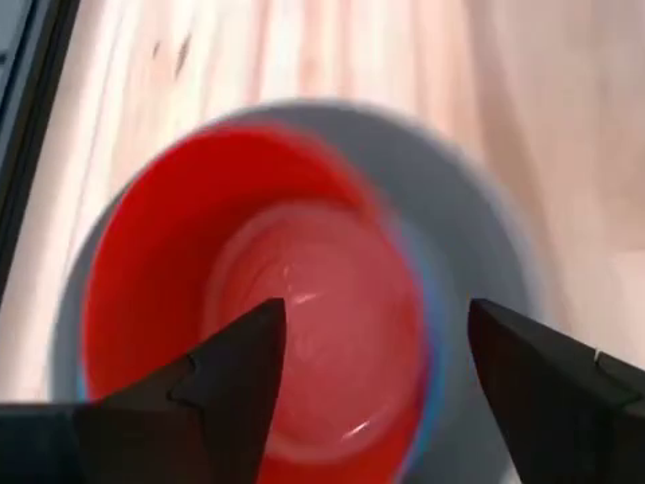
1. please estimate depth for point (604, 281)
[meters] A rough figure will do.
0.17 meters
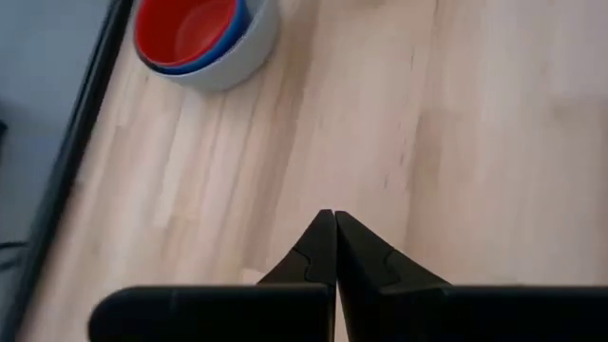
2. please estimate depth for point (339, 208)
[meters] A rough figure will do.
0.27 meters
